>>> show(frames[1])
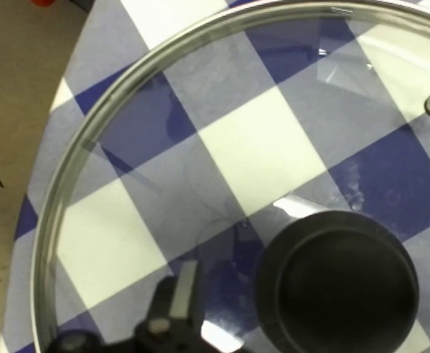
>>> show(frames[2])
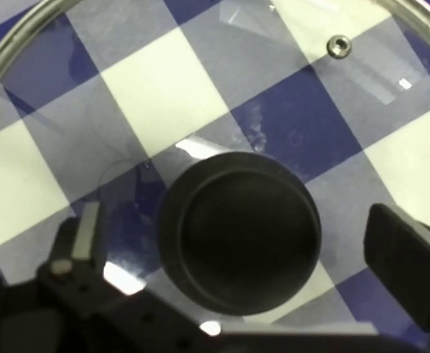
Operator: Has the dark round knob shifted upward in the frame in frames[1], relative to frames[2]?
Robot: no
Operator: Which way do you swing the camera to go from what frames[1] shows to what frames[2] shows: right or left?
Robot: right
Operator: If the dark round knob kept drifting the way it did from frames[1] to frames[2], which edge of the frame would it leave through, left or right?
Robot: left
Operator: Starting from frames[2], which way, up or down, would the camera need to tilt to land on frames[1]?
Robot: up
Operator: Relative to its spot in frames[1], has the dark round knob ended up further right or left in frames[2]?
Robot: left
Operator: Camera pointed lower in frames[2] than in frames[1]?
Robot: yes
